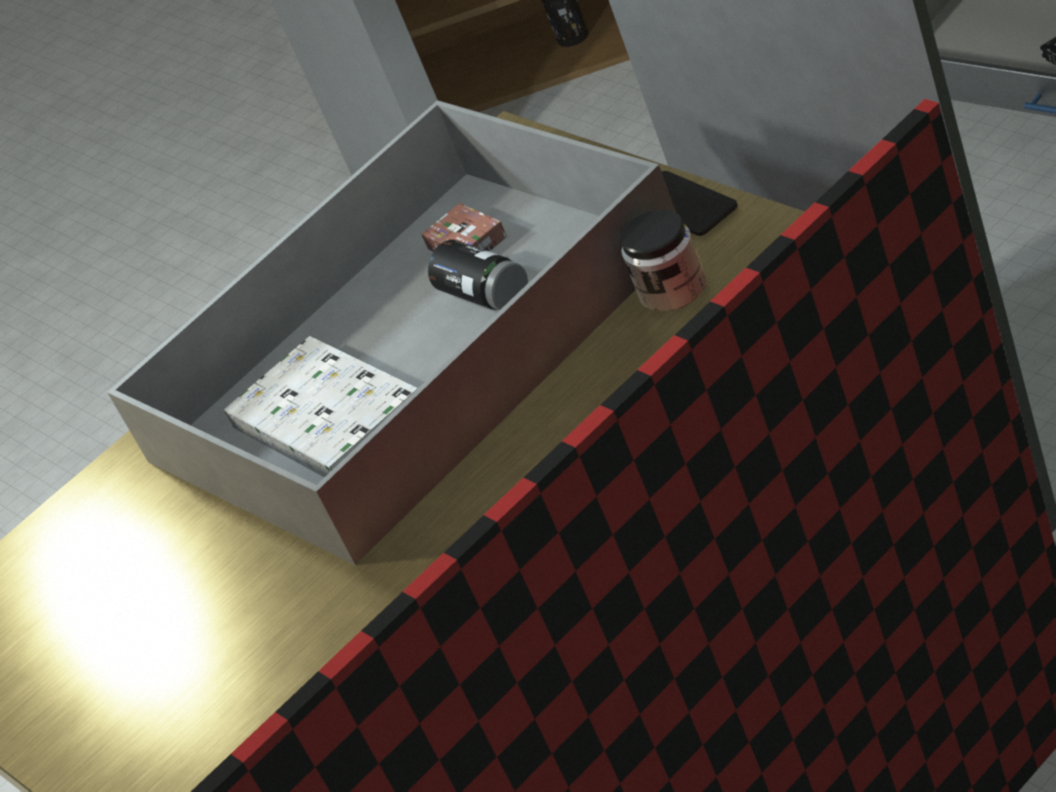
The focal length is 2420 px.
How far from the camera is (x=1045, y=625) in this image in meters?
3.113

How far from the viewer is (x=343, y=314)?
309.4 cm

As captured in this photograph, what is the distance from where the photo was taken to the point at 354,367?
295.2cm

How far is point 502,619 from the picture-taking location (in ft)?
7.908

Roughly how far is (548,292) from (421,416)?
0.223 metres

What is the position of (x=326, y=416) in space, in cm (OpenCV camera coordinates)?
(-24.1, 2.5, 289.7)

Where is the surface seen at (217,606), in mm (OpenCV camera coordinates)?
(-354, 240, 2760)

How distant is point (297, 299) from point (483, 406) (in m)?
0.395

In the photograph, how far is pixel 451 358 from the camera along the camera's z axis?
275.8 centimetres

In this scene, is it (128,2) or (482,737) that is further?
(128,2)

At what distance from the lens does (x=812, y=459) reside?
267.3 centimetres

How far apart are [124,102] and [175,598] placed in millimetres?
2728

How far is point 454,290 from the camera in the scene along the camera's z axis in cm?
299.8

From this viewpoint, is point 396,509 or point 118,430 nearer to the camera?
point 396,509

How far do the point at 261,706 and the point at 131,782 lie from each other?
16.0cm

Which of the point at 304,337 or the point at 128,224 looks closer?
the point at 304,337

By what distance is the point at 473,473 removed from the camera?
2.788 meters
